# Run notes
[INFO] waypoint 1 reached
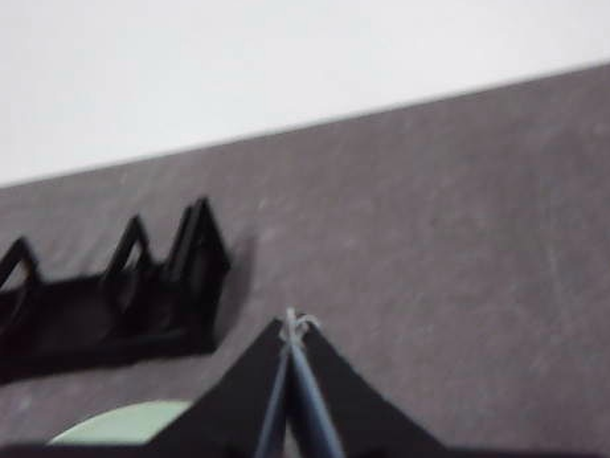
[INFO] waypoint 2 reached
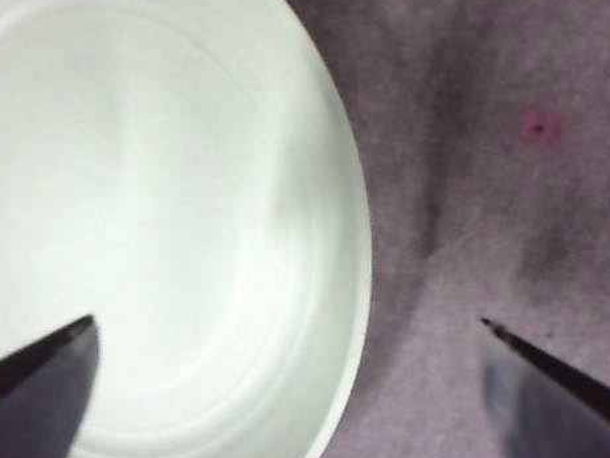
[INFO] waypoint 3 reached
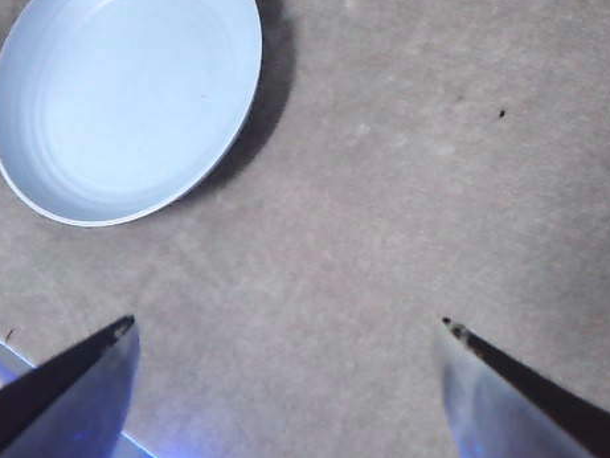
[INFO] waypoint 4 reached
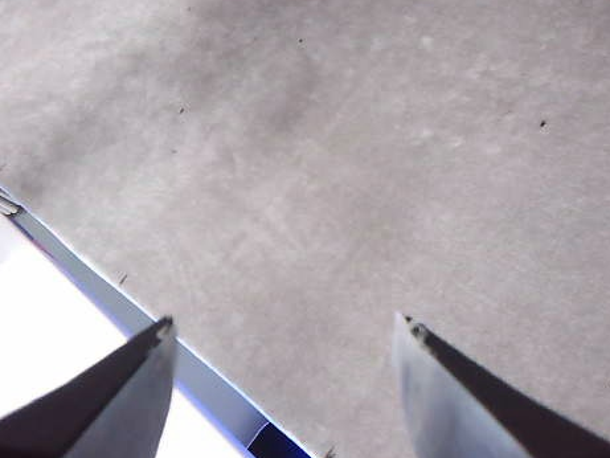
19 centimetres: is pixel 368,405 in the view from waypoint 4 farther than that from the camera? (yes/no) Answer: Yes.
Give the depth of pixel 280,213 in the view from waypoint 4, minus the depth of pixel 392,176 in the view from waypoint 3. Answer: 11.1 centimetres.
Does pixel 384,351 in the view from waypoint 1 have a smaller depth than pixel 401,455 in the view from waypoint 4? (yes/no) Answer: No.
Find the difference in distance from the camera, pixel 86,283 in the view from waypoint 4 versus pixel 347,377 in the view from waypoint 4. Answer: 12.4 centimetres.
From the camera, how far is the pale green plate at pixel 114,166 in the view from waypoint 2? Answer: 19.3 centimetres.
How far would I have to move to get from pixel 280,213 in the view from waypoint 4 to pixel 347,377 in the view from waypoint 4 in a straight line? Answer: 13.2 centimetres.
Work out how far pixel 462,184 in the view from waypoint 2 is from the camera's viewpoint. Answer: 15.7 centimetres.
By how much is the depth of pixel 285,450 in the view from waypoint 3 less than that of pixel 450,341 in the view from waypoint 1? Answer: 10.4 centimetres.
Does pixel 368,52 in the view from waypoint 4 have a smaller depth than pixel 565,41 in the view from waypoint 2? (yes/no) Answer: No.
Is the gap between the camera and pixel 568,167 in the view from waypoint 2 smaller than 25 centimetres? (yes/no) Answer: Yes.
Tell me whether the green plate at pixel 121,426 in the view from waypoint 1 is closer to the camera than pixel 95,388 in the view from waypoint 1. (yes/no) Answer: Yes.
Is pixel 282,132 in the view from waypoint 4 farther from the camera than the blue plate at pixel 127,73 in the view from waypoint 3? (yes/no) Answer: Yes.
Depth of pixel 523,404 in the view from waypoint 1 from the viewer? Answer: 36.6 centimetres.
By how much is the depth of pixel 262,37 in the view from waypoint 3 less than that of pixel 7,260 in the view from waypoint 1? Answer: 14.4 centimetres.
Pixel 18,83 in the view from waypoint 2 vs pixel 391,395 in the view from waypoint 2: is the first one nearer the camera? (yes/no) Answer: No.
